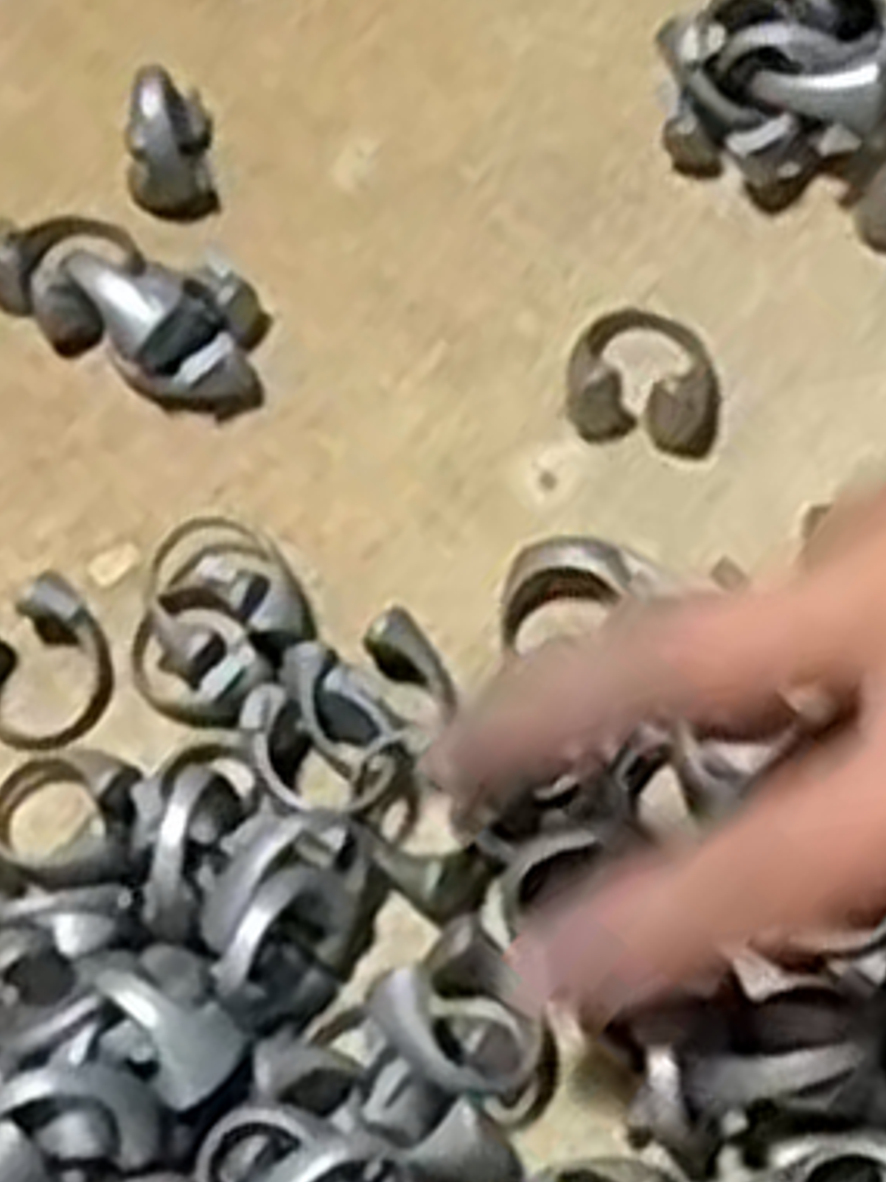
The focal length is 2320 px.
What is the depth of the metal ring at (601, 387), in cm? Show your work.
Edge pixels: (563, 391), (721, 392)
Actual size ≈ 2.5 cm
Size in the image = √((721 − 563)² + (392 − 391)²) = 158 px
Depth = focal length × actual size ÷ size in the image = 2320 × 2.5 ÷ 158 = 36.7 cm
